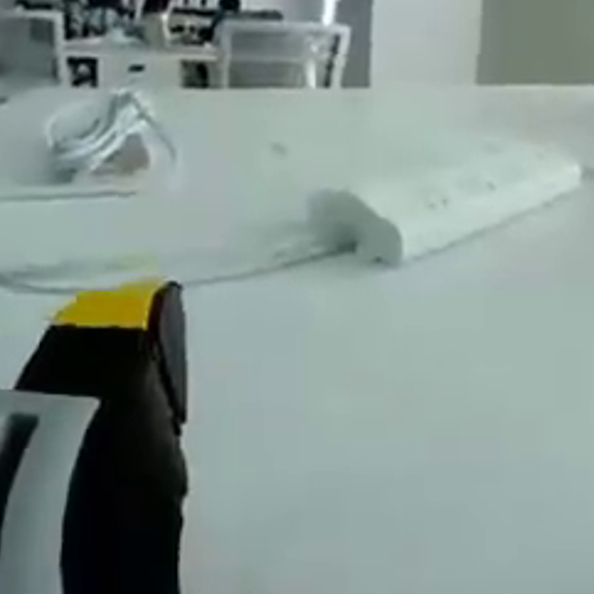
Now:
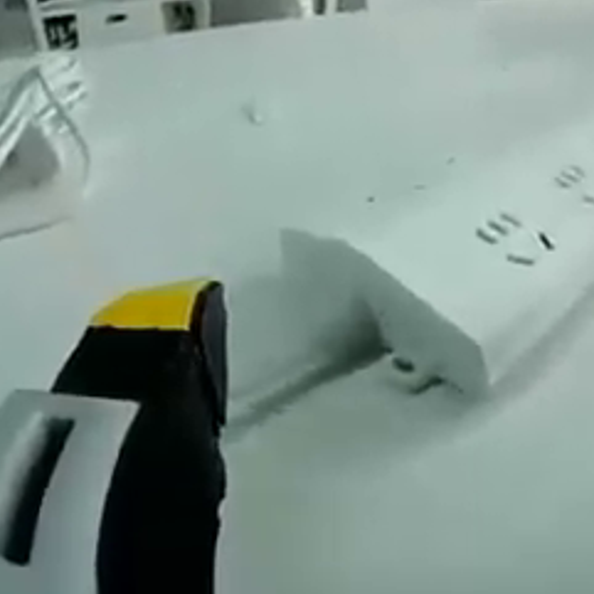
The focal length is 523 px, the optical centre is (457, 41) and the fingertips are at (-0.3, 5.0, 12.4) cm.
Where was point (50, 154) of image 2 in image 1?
[144, 153]
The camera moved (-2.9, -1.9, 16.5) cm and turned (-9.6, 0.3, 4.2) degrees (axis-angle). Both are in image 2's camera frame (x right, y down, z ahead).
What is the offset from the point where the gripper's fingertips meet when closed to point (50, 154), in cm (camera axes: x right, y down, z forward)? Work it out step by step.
Same point in image 1: (144, 153)
Lens distortion: too large to triangulate
Depth by eye ≈ 21.5 cm
Right of the camera ≈ -22.1 cm
Down from the camera ≈ 6.1 cm
From the fingertips = (right, down, depth) - fingertips = (-22.1, 6.1, 21.5) - (-0.3, 5.0, 12.4) = (-21.8, 1.1, 9.1) cm
Between the fingers? no
